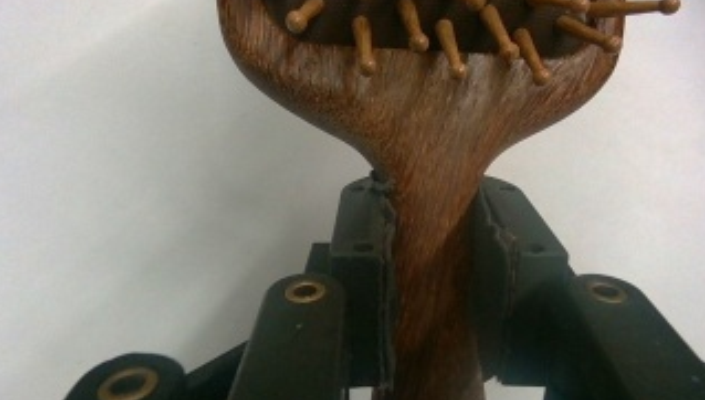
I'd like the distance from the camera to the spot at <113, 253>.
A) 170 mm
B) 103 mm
A)
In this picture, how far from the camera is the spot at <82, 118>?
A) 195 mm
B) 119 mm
A)
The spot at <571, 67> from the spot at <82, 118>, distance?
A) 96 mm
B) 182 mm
B)
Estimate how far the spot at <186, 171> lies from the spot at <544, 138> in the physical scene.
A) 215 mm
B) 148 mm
B)
